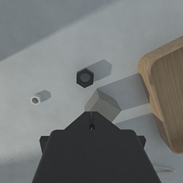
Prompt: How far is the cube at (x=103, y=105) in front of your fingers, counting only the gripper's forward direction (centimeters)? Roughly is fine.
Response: Estimated 3 cm.

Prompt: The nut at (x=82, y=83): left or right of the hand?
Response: Hmm, left.

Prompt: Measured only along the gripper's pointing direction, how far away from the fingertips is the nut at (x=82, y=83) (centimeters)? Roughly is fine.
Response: That'd be 6 cm.

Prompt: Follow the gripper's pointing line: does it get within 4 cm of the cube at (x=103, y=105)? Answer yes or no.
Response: yes

